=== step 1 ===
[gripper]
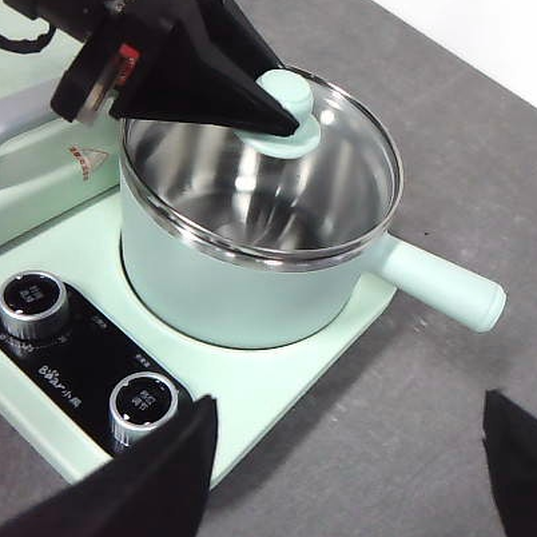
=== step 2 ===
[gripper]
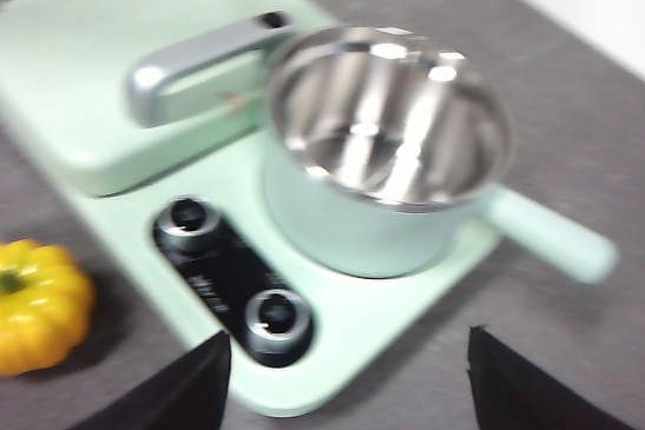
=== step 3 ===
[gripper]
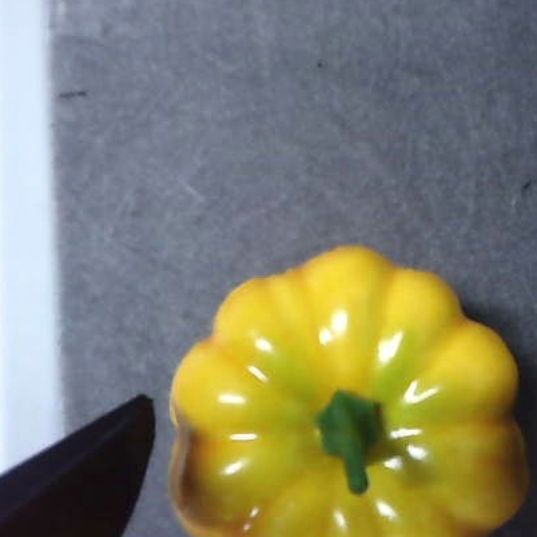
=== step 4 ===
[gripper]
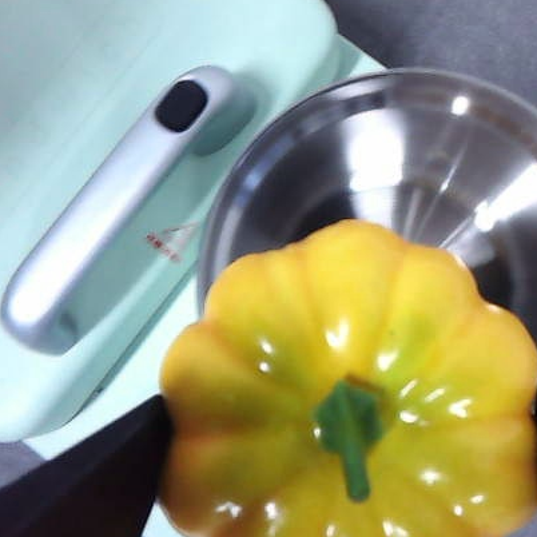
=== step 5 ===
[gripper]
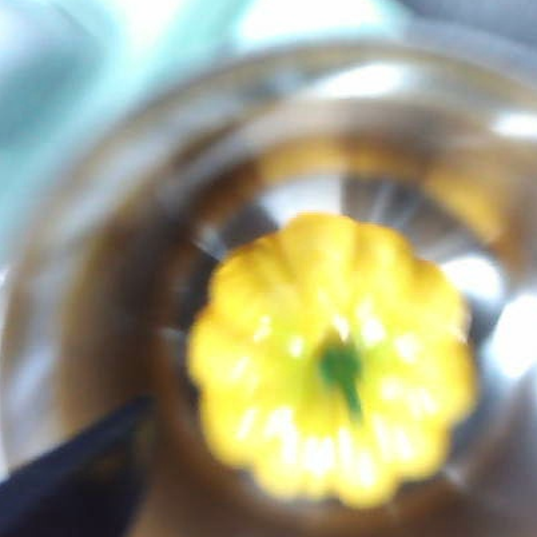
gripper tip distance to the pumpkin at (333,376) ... 3.1 centimeters
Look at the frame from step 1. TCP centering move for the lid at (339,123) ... 0.7 centimeters left; 2.1 centimeters up
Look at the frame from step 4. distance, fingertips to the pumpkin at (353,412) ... 2.1 centimeters
